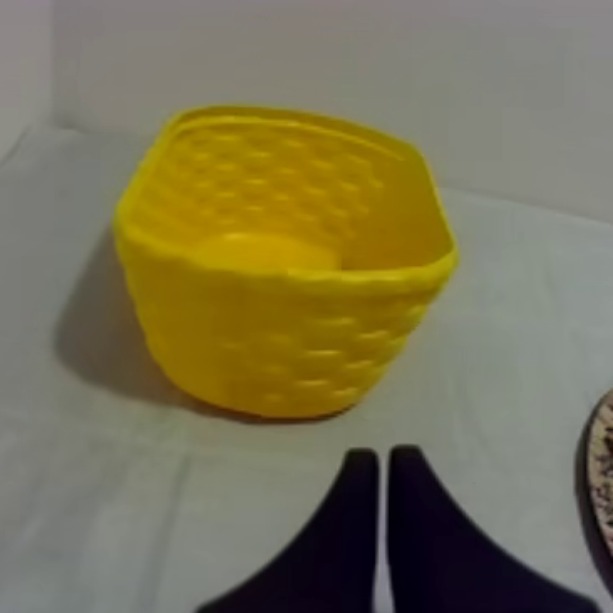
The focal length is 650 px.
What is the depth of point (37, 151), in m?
0.62
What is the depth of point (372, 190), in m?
0.51
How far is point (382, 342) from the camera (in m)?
0.36
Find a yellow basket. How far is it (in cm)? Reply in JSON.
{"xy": [277, 337], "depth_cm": 33.3}
